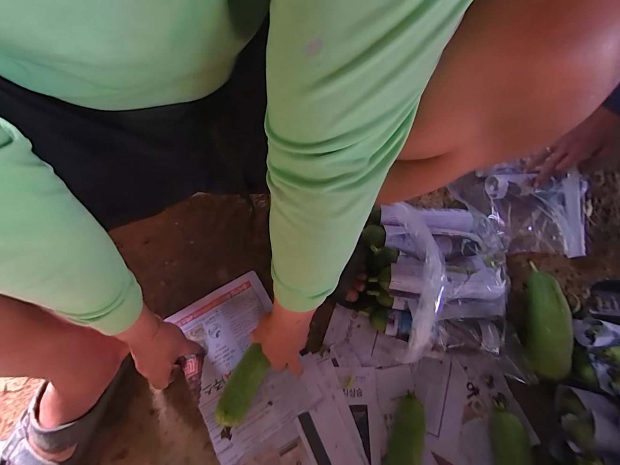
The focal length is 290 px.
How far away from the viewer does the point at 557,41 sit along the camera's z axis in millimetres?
141

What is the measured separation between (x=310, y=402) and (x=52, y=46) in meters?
0.558

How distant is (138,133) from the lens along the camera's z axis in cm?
30.5

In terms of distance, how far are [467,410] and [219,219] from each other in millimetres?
612

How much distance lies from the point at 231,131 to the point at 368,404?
498mm

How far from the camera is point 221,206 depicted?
0.652m

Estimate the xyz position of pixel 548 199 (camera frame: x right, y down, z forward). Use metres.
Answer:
(0.560, -0.078, 0.672)

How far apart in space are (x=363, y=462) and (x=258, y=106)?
563 mm

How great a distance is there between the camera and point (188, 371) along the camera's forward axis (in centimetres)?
51.8

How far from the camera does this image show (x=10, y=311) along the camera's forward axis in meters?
0.309

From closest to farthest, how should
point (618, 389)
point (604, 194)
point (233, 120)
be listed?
point (233, 120), point (618, 389), point (604, 194)

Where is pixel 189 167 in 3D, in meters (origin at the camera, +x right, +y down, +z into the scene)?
(-0.151, -0.082, 0.357)

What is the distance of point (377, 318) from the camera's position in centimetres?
55.2

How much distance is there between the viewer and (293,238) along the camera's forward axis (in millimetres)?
248

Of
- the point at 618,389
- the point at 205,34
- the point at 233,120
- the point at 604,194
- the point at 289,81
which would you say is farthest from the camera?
the point at 604,194

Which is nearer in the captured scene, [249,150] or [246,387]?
[249,150]

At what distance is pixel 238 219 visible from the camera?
0.636m

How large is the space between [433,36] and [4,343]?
483mm

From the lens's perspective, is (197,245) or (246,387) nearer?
(246,387)

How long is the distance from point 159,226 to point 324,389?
1.563ft

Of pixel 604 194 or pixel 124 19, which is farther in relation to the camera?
pixel 604 194

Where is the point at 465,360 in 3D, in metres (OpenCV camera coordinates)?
(0.290, 0.239, 0.533)

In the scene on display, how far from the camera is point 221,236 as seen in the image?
0.623 meters
